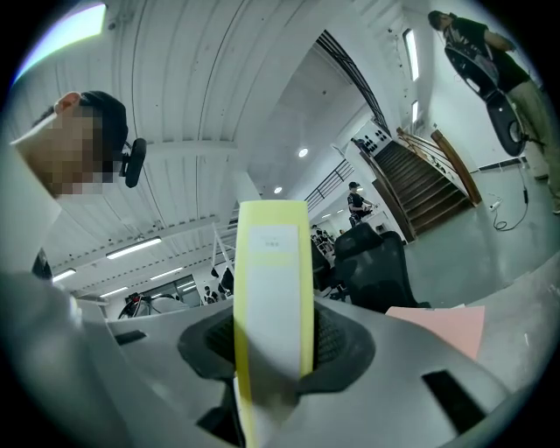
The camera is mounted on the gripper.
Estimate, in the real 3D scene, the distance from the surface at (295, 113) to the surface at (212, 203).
4543 millimeters
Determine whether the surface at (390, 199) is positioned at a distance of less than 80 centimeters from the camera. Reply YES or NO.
NO
